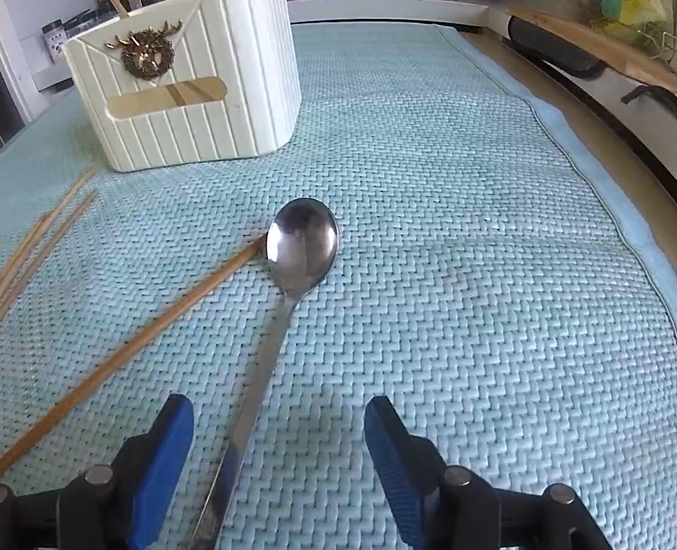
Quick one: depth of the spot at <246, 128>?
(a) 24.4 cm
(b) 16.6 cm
(a)
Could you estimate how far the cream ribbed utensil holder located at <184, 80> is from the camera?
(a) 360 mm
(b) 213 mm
(b)
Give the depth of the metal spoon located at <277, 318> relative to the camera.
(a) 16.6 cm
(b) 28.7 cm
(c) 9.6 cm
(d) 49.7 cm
(a)
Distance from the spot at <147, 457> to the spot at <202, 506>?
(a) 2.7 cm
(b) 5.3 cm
(b)
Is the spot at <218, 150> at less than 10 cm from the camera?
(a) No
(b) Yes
(a)
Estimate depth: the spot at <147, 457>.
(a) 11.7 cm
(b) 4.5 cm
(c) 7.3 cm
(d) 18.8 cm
(c)
